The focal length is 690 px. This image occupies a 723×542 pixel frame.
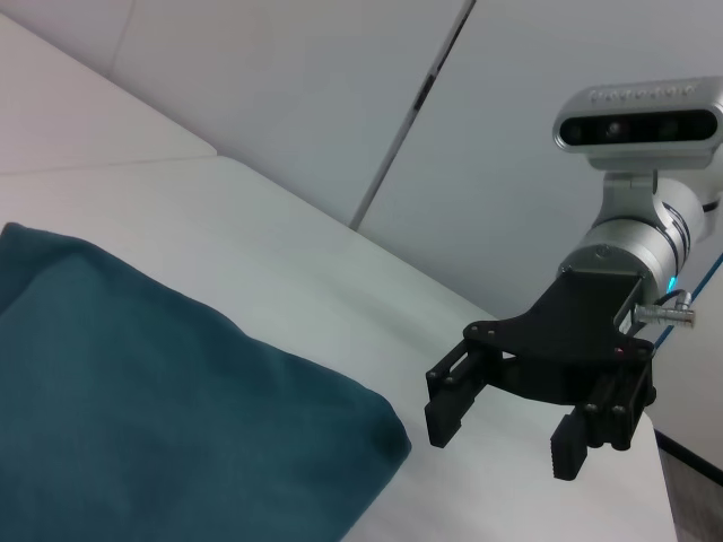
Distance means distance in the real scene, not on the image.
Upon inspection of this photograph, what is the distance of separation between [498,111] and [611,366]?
0.497 meters

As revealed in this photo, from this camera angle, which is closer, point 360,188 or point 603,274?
point 603,274

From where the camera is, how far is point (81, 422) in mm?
341

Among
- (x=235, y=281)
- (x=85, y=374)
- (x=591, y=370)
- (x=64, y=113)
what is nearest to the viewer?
(x=591, y=370)

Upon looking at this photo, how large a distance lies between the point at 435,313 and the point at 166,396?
0.381 meters

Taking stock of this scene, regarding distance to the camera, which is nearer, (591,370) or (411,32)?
(591,370)

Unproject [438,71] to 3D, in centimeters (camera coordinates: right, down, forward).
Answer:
(9.2, -22.2, 75.2)

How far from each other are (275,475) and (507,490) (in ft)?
0.606

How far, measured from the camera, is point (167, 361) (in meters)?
0.416

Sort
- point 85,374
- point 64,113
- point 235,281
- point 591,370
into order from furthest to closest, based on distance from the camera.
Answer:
point 64,113 → point 235,281 → point 85,374 → point 591,370

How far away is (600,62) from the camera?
0.698 m

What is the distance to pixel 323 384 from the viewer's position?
18.11 inches

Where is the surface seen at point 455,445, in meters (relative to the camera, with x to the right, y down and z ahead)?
(0.073, 0.122, 0.495)

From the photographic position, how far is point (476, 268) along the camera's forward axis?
805 mm

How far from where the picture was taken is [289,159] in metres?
0.840

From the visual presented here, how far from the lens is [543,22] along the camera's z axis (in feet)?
2.309

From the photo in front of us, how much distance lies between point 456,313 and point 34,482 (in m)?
0.519

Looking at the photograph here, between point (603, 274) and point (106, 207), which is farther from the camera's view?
point (106, 207)

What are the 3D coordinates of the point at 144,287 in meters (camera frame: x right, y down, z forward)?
(-0.142, 0.008, 0.468)

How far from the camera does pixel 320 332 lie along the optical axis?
550mm

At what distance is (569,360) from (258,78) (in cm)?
62.1

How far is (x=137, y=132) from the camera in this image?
29.98 inches

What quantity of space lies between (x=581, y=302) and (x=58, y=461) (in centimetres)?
26.2
